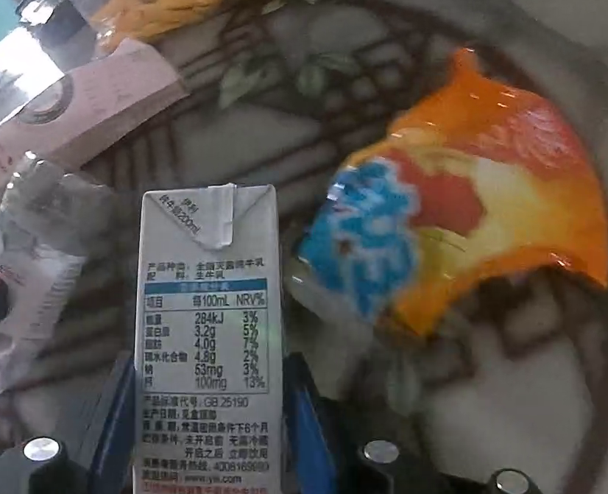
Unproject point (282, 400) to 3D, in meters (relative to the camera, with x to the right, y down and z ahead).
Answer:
(-0.004, 0.037, 0.107)

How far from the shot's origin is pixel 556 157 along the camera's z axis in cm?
13.7

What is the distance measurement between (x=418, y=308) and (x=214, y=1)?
0.840 ft

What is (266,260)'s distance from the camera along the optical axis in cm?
11.9

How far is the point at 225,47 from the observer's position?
27.4 cm

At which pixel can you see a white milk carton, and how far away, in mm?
(209, 348), 111 mm

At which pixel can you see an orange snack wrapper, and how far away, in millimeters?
(489, 193), 126 millimeters

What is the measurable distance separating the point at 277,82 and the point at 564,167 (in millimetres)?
165

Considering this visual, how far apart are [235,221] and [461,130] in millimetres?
85

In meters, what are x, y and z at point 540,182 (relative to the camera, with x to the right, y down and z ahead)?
(0.078, -0.021, 0.132)

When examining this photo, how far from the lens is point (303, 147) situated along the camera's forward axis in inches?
8.69

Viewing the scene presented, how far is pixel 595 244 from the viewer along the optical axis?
12.7 centimetres

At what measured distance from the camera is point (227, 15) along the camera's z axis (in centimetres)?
29.1

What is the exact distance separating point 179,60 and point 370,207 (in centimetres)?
22.5

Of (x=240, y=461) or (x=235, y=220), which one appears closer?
(x=240, y=461)

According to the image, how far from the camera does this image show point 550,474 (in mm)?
131

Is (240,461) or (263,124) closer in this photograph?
(240,461)

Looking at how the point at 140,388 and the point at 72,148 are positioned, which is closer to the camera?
the point at 140,388

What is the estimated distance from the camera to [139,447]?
0.333ft
